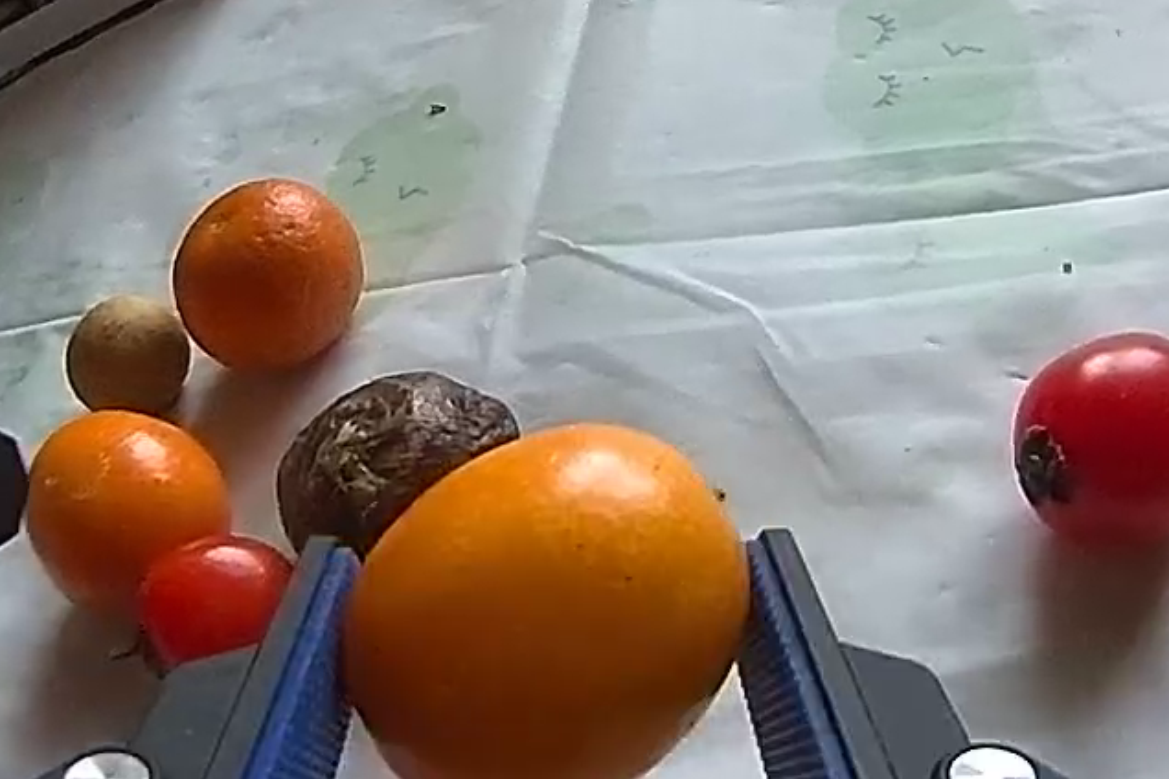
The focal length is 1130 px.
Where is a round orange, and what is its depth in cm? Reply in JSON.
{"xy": [543, 618], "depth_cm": 9.9}
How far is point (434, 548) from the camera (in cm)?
10.5
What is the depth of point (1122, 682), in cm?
12.3
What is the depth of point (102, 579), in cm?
17.2
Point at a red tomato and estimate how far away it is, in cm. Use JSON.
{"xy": [1125, 436], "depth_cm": 12.4}
